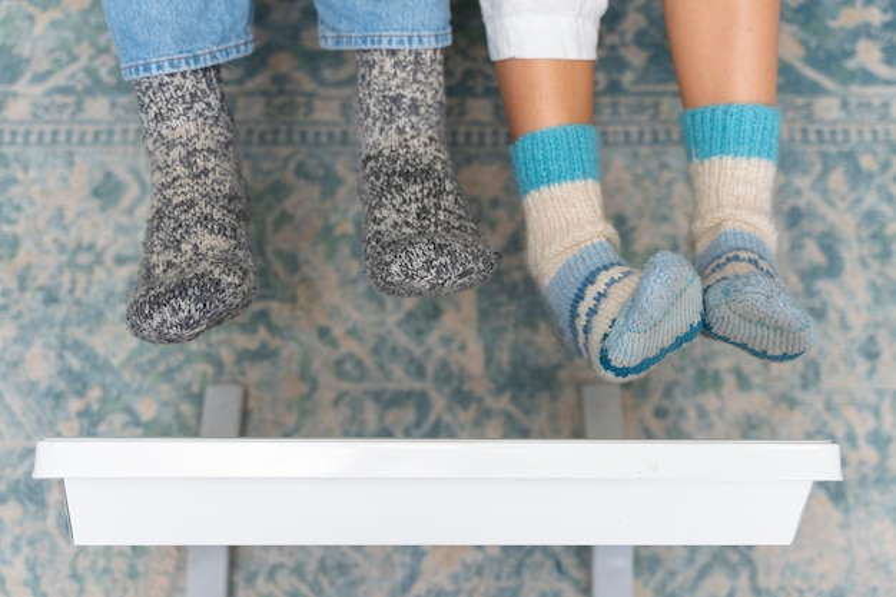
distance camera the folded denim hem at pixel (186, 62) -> 1019 mm
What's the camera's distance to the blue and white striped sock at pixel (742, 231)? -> 1002 mm
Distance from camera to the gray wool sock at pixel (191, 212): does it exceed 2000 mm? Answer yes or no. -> no
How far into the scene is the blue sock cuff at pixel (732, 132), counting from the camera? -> 1021 mm
